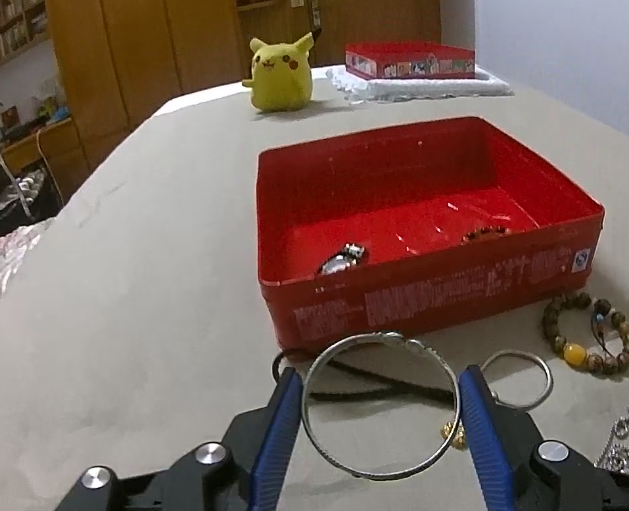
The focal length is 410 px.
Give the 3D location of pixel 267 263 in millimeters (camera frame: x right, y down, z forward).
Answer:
(-34, 5, 292)

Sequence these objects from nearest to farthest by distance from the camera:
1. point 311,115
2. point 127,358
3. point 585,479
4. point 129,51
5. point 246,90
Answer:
point 585,479
point 127,358
point 311,115
point 246,90
point 129,51

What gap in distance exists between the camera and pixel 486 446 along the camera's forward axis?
3.15 inches

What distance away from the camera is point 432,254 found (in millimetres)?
229

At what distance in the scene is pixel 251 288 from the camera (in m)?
0.334

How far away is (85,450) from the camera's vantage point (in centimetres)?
22.6

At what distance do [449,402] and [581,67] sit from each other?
1.552 meters

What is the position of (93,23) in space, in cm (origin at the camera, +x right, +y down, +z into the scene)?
(-129.9, -128.1, 174.2)

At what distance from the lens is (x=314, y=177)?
1.415ft

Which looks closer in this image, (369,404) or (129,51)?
(369,404)

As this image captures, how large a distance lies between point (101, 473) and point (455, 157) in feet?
1.460

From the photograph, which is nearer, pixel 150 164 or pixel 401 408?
pixel 401 408

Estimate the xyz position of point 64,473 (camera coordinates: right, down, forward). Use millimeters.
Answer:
(-181, 144, 211)

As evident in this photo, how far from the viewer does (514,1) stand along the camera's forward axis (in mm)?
1465

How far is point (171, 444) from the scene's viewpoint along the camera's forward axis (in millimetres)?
224

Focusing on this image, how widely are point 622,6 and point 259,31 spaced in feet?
6.310

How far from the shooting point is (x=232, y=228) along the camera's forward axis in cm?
42.1

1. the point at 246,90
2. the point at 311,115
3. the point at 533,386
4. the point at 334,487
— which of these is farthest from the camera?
the point at 246,90

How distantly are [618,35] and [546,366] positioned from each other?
4.438ft

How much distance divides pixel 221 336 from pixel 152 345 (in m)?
0.061

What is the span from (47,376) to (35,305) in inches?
5.36

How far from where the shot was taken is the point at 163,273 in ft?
1.237

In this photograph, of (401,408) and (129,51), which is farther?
(129,51)
